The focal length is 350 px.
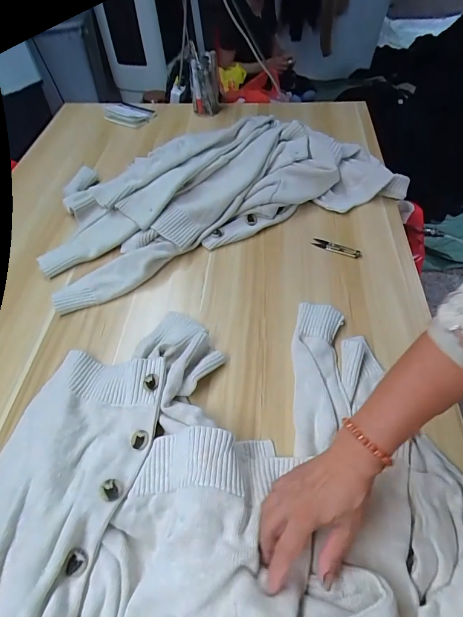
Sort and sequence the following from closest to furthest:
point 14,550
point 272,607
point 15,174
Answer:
1. point 272,607
2. point 14,550
3. point 15,174

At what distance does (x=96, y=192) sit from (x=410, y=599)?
0.872m

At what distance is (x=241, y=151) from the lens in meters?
0.817

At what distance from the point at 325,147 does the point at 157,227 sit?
438 millimetres

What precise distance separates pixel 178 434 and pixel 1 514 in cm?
23.1

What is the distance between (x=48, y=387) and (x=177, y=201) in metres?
0.435

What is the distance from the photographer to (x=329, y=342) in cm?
58.1

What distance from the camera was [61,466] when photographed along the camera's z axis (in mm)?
463

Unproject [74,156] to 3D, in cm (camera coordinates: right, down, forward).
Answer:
(-51.9, -50.5, 116.8)

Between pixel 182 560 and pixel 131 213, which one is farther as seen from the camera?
pixel 131 213

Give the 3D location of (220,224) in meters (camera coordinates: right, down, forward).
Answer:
(-0.024, -0.180, 0.752)

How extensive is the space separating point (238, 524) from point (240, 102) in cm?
115.1

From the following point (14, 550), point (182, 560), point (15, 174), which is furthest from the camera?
point (15, 174)

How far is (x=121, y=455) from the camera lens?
488 mm

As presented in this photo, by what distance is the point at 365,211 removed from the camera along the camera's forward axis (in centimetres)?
80.6

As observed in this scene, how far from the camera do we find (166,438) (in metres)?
0.487

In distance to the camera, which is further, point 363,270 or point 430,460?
point 363,270

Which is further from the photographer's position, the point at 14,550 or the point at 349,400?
the point at 349,400

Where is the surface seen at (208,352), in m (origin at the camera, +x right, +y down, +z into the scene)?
(-0.038, 0.075, 0.595)

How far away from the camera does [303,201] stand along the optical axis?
797mm

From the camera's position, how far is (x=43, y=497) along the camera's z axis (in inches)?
17.42

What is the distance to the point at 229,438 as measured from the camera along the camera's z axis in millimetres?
457

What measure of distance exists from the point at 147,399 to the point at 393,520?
1.137ft
